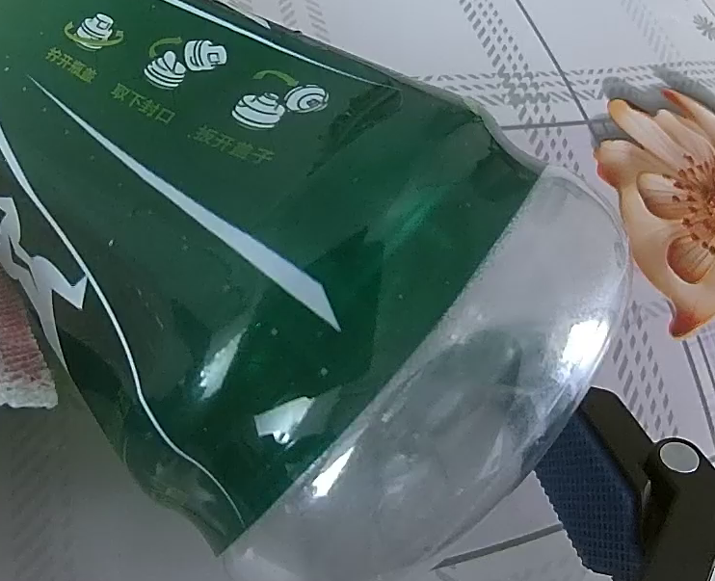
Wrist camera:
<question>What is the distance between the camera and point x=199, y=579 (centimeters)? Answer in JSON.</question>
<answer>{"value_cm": 9.9}</answer>
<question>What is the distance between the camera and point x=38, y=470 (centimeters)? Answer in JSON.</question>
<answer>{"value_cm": 10.1}</answer>
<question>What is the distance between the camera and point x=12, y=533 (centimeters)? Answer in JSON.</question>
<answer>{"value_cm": 9.5}</answer>
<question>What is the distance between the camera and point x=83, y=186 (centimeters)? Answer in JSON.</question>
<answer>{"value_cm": 6.0}</answer>
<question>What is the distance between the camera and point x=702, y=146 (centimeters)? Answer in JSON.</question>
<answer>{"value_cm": 16.6}</answer>
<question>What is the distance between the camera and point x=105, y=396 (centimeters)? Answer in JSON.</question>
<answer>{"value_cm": 6.3}</answer>
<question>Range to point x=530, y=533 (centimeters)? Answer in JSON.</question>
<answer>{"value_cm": 11.3}</answer>
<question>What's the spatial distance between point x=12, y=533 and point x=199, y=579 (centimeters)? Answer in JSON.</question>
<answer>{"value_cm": 3.7}</answer>
